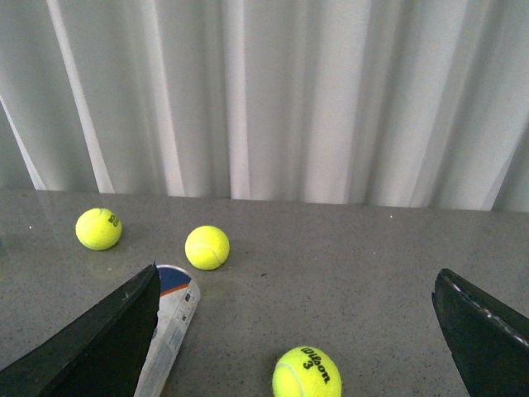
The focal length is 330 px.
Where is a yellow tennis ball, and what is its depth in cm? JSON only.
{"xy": [307, 374], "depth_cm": 29.7}
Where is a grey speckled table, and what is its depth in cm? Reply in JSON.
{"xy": [372, 273], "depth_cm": 51.7}
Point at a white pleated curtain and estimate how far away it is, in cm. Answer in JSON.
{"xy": [273, 99], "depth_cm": 60.9}
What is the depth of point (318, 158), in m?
0.671
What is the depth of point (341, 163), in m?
0.667
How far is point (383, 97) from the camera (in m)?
0.624
